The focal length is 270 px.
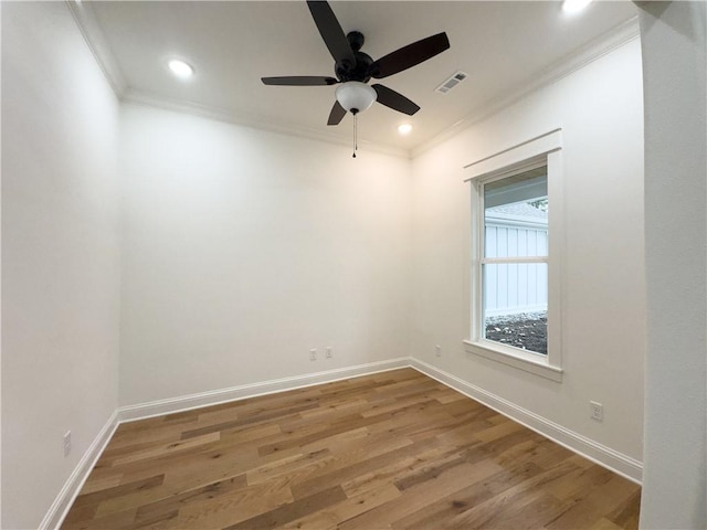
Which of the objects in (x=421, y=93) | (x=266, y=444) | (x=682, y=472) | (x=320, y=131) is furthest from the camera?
(x=320, y=131)

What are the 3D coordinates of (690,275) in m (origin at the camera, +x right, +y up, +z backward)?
(0.86, -0.03, -0.69)

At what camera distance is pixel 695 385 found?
68 cm

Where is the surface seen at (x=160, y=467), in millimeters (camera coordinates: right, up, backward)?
(-1320, -1388, -1869)

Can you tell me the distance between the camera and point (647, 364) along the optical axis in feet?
2.55

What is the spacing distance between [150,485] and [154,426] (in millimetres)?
788

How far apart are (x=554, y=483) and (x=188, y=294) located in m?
3.21

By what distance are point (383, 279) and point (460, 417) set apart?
174 cm

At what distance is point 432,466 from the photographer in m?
1.87

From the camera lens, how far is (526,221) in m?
2.65

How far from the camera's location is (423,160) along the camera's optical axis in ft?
11.8

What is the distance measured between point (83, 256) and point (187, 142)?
1445 mm

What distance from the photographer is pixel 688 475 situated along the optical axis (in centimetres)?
69

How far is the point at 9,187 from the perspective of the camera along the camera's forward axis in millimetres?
1151

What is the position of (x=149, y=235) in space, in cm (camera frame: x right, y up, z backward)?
(-189, 27, -253)

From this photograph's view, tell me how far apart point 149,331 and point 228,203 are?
1409 millimetres

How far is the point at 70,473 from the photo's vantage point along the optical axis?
1.58 metres

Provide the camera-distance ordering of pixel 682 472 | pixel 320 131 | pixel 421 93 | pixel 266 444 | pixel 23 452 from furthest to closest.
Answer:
pixel 320 131 > pixel 421 93 > pixel 266 444 > pixel 23 452 > pixel 682 472

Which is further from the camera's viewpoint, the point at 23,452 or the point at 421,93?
the point at 421,93

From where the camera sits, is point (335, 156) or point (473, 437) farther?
point (335, 156)

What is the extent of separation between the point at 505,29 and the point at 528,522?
3.02 m

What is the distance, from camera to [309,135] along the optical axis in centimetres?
319

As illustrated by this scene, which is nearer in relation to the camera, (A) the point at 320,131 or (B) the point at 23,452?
(B) the point at 23,452
